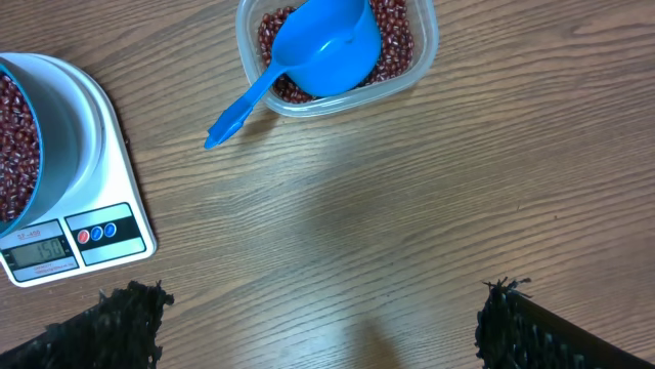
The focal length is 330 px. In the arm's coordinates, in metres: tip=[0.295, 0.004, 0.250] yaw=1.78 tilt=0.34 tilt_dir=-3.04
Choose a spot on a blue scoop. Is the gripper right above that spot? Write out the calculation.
Blue scoop: at (328, 46)
Going straight down, the gripper lands at: (316, 192)
Offset right in the picture ≈ 0.007 m
Offset up in the picture ≈ 0.120 m
Picture right, in the arm's axes = (cos(yaw), sin(yaw)) = (cos(1.78), sin(1.78)) = (-0.208, 0.978)
Picture up, in the arm's axes = (-sin(yaw), cos(yaw)) = (-0.978, -0.208)
Move = offset right * picture right + offset up * picture up = 0.007 * (-0.208, 0.978) + 0.120 * (-0.978, -0.208) = (-0.119, -0.018) m
Target = tip + move = (0.295, 0.004) + (-0.119, -0.018) = (0.176, -0.014) m
Distance to move = sqrt((-0.119)^2 + (-0.018)^2) = 0.120 m
Lined up (within 0.02 m)? 0.120 >= 0.02, so no
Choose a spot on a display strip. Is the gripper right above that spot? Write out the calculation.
Display strip: at (41, 251)
Going straight down, the gripper lands at: (316, 192)
Offset right in the picture ≈ -0.280 m
Offset up in the picture ≈ -0.059 m
Picture right, in the arm's axes = (cos(yaw), sin(yaw)) = (cos(1.78), sin(1.78)) = (-0.208, 0.978)
Picture up, in the arm's axes = (-sin(yaw), cos(yaw)) = (-0.978, -0.208)
Move = offset right * picture right + offset up * picture up = -0.280 * (-0.208, 0.978) + (-0.059) * (-0.978, -0.208) = (0.116, -0.262) m
Target = tip + move = (0.295, 0.004) + (0.116, -0.262) = (0.411, -0.258) m
Distance to move = sqrt(0.116^2 + (-0.262)^2) = 0.287 m
Lined up (within 0.02 m)? 0.287 >= 0.02, so no
